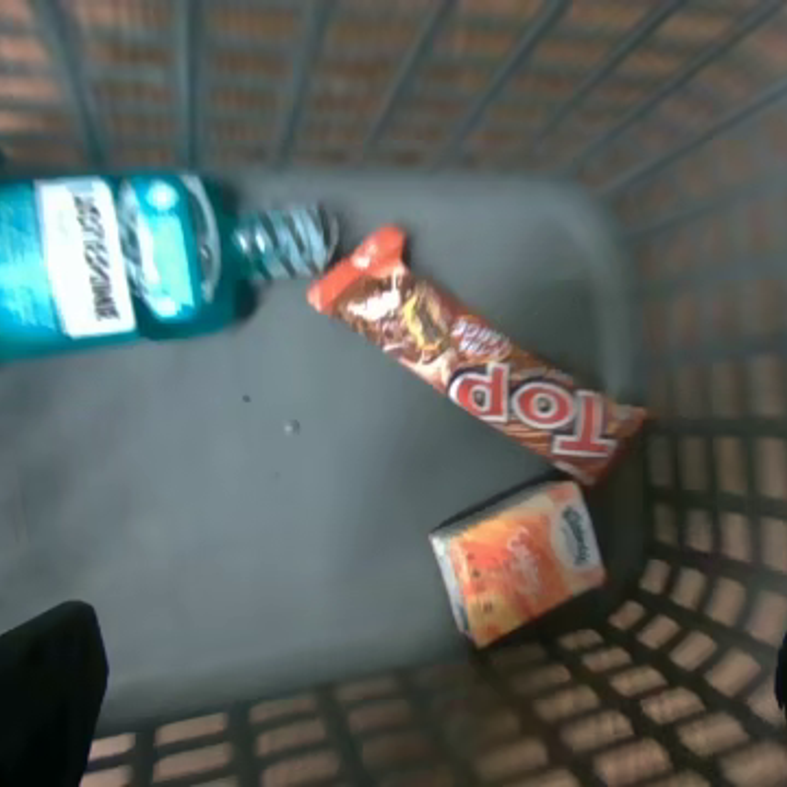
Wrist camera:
Seen from the wrist camera, is moving the teal bottle at column 40, row 261 toward the red candy bar wrapper at column 477, row 383 a move to the right or to the left?
right
In the photo, compared with the red candy bar wrapper at column 477, row 383, is the teal bottle at column 40, row 261 down or up?
up
